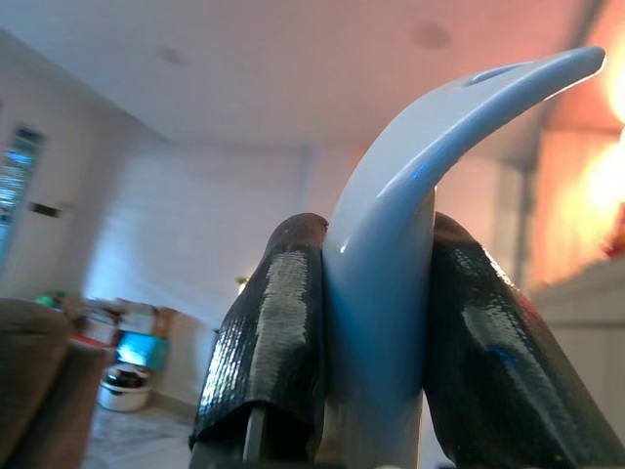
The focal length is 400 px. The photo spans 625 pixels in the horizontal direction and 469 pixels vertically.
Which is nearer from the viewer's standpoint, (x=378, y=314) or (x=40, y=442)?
(x=378, y=314)

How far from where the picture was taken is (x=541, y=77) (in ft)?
0.199

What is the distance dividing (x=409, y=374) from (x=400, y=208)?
0.032 m

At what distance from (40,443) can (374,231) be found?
1.066 meters

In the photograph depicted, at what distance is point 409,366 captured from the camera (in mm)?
72

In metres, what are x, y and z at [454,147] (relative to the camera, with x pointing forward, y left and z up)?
(0.060, -0.022, 0.012)

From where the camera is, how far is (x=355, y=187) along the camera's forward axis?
2.88 inches

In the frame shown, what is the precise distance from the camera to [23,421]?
0.804 m

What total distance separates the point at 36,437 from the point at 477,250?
1061 millimetres

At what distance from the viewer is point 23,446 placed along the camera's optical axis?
810mm

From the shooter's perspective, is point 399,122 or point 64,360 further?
point 64,360

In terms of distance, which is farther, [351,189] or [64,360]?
[64,360]

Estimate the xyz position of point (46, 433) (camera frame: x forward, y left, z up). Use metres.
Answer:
(0.841, 0.567, -0.436)

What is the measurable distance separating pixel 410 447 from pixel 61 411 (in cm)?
103.8

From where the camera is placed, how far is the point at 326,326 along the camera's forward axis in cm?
7.0

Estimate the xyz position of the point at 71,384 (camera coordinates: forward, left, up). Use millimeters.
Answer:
(889, 544, -352)

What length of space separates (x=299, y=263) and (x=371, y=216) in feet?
0.048

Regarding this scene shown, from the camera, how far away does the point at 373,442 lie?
0.250ft

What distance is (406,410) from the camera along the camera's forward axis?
75 millimetres

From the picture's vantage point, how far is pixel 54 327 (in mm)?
891
